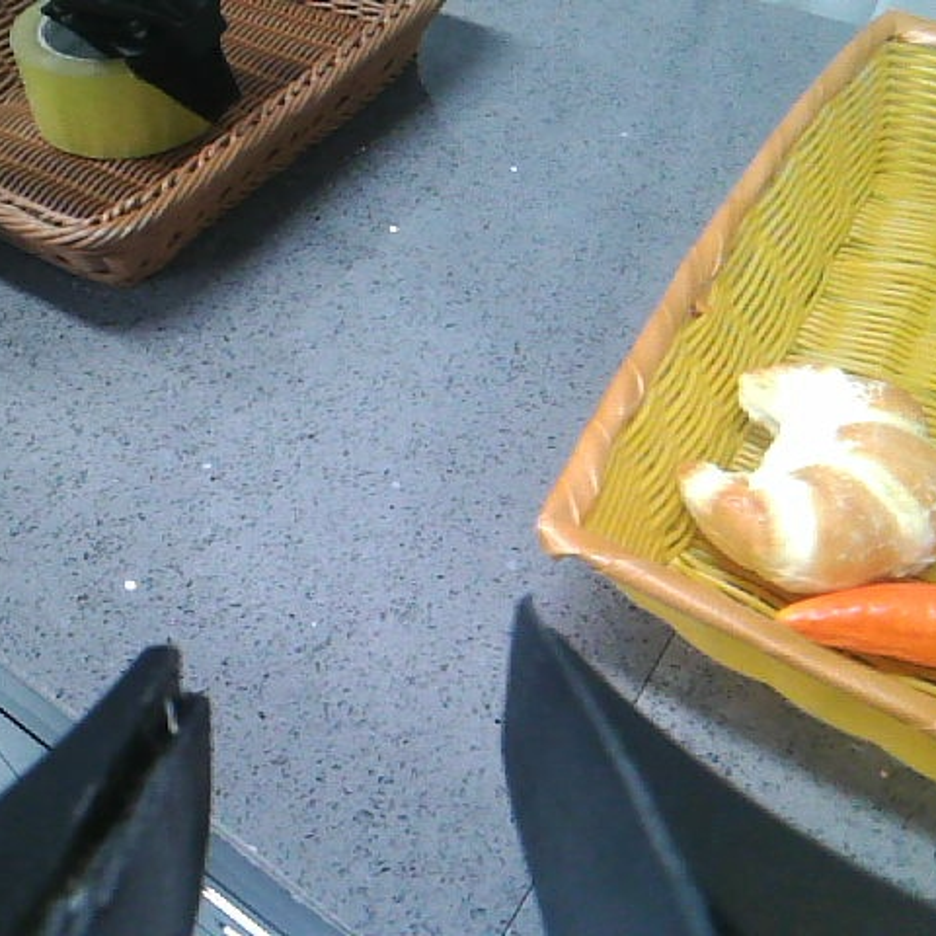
If this image were spun half a turn, would the gripper appear left of the carrot? -> No
Rotating the image by a full turn, which half holds the carrot, right or left? -> Right
